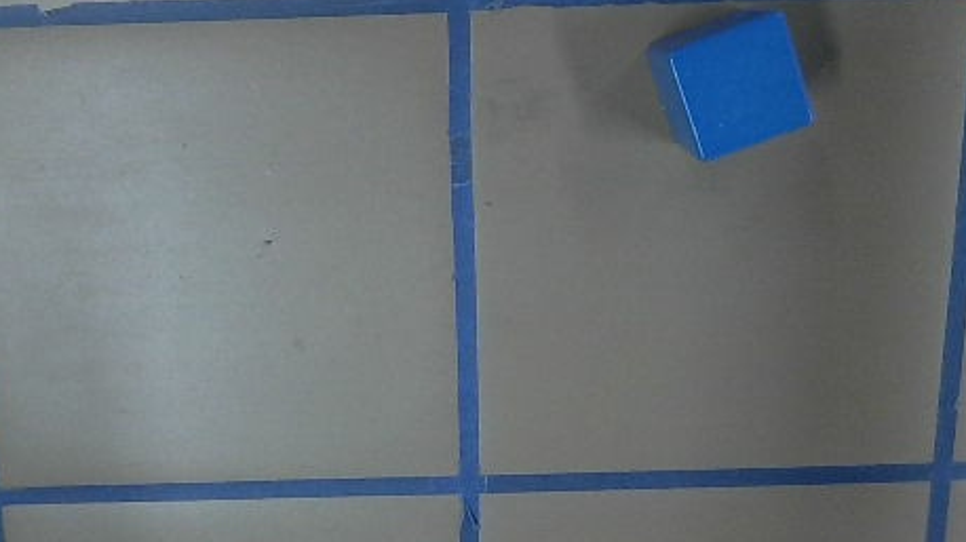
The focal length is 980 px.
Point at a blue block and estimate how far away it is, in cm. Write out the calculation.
Location: (728, 74)
Opposite edges: (711, 25), (751, 145)
Span in pixels = √((751 - 711)² + (145 - 25)²) = 126 px
Actual span ≈ 5.2 cm
Depth = focal length × actual span / span in pixels = 980 × 5.2 / 126 = 40.4 cm
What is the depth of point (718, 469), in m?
0.50
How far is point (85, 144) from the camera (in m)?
0.46
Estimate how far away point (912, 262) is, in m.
0.47
